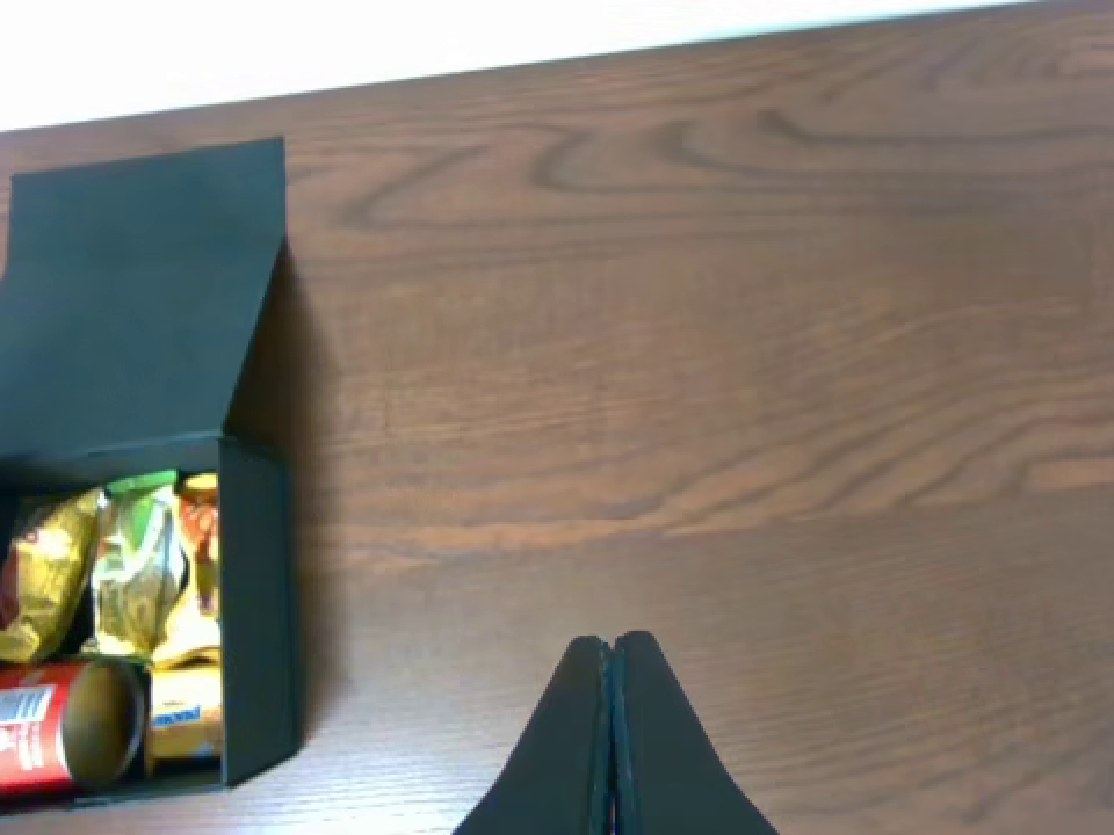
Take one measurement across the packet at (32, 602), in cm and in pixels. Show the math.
Actual size ~ 9.7 cm
Edge pixels: (10, 660), (75, 496)
Size in pixels = sqrt((75 - 10)**2 + (660 - 496)**2) = 176 px
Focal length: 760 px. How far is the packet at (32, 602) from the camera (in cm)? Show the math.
Distance = focal length * actual size / size in pixels = 760 * 9.7 / 176 = 41.9 cm
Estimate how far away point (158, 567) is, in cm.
44.1
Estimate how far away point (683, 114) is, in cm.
53.5
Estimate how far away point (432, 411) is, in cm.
49.1
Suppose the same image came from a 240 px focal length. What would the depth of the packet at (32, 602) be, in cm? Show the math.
Distance = focal length * actual size / size in pixels = 240 * 9.7 / 176 = 13.2 cm
